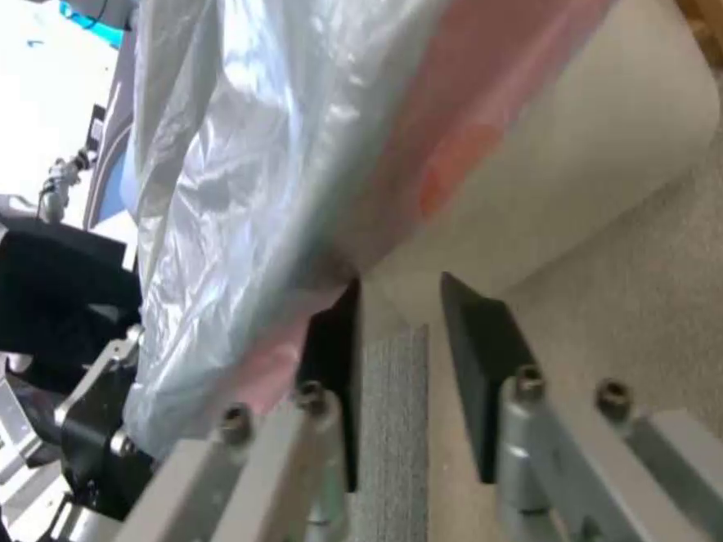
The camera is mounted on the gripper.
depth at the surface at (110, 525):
209 millimeters
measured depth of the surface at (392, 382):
699 millimeters
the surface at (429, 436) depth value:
605 millimeters
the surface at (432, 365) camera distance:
625 millimeters
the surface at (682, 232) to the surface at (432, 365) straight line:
349 millimeters
